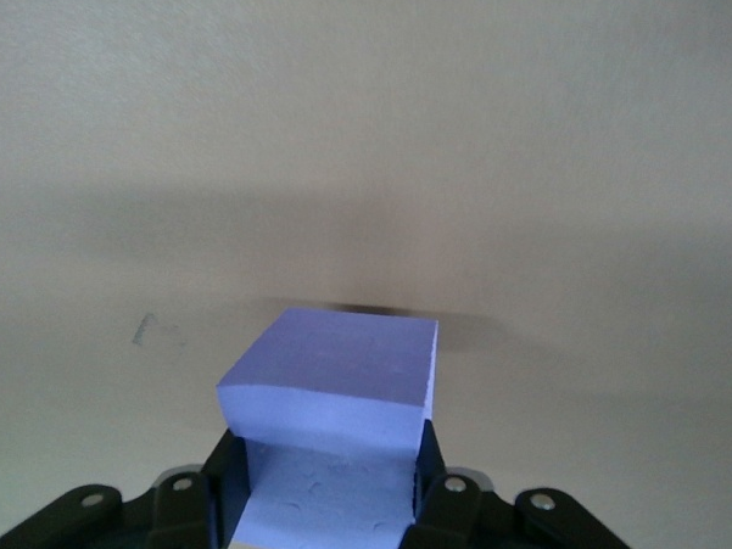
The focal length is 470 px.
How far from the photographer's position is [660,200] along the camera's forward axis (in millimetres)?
182

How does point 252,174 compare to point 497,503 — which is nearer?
point 497,503

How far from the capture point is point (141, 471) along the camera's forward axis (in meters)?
0.253

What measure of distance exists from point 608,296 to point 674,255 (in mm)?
29

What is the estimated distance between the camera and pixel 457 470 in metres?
0.125

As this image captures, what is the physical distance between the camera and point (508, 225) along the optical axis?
0.191 m

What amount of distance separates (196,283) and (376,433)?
0.126 meters

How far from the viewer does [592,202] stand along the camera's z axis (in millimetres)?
185

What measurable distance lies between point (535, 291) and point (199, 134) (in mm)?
155

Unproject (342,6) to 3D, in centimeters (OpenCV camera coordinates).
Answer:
(-0.9, -10.0, 17.7)

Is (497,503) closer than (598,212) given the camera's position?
Yes

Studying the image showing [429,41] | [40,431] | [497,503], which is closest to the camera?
[497,503]

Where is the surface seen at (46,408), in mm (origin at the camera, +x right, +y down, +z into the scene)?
(-173, 72, 250)

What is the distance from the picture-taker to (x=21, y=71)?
0.654ft

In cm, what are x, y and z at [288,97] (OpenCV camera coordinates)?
(-3.1, -7.0, 18.8)

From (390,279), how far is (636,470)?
0.144m

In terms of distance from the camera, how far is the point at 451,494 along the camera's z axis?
0.365 feet

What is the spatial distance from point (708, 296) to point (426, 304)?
0.368ft

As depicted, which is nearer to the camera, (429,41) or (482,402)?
(429,41)

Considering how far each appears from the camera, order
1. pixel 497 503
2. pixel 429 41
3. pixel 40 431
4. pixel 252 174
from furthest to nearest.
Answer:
pixel 40 431 > pixel 252 174 > pixel 429 41 > pixel 497 503

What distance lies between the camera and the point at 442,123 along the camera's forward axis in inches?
7.23

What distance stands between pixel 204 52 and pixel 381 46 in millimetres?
71

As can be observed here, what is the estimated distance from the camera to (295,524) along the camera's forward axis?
0.142 meters
